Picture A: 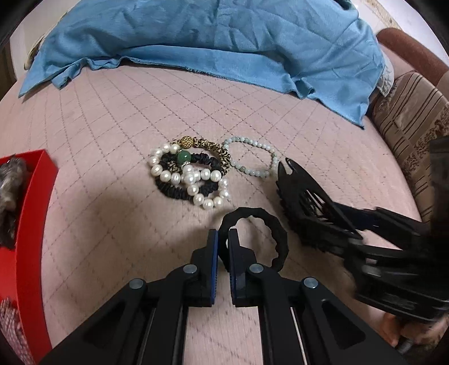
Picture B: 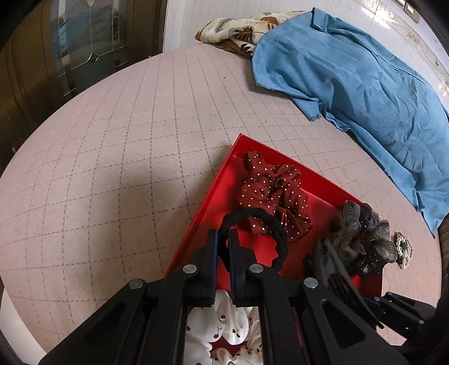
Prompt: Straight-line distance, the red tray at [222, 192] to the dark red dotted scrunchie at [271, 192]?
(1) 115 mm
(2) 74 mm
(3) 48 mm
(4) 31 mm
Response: 3

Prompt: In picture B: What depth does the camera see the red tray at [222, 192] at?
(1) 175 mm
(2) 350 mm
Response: 1

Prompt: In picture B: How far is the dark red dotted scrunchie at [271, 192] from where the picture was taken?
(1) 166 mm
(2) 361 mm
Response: 1

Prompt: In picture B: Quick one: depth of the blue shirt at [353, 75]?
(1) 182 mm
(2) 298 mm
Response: 2

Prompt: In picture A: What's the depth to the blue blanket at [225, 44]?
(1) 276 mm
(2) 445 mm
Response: 1

